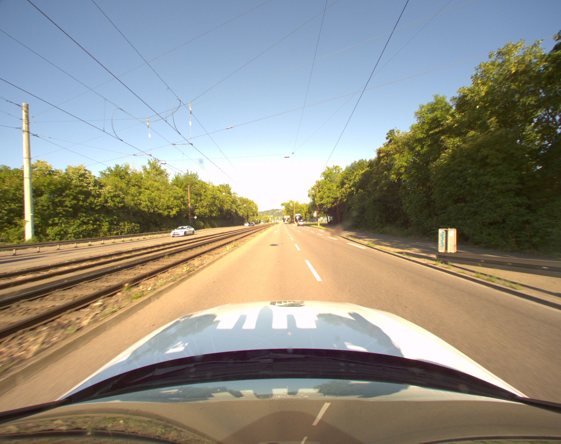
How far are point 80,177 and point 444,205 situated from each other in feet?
118

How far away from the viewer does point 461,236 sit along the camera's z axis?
10.9 metres

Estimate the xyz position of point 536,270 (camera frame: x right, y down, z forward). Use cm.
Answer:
(520, 101, 433)

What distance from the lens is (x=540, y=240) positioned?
740 centimetres

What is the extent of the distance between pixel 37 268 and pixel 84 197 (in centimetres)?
2237

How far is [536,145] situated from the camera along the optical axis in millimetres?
9338

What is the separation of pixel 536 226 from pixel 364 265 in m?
6.62

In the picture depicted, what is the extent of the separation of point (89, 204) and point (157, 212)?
46.0ft

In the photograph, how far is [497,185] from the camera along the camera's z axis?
332 inches

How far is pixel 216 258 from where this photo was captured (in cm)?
833

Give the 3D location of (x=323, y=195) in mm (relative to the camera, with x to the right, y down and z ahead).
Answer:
(8964, -5848, 48842)

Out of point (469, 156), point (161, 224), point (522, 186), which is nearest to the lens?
point (522, 186)

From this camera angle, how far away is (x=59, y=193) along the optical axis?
2101 centimetres

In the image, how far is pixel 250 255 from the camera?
9.24m

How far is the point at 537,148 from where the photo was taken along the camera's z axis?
10.6 meters

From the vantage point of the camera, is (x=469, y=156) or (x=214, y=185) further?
(x=214, y=185)

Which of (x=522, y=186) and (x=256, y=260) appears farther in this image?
(x=522, y=186)

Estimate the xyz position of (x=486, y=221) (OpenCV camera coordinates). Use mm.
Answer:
(10501, 55, 10919)

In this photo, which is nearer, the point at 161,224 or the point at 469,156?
the point at 469,156

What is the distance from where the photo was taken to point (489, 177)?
28.2ft

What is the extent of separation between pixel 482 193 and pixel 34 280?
15.3m

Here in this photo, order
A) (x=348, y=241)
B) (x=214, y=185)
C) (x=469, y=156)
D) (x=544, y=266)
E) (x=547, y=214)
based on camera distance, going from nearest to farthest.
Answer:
(x=544, y=266), (x=547, y=214), (x=469, y=156), (x=348, y=241), (x=214, y=185)

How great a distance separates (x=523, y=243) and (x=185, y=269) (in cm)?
1191
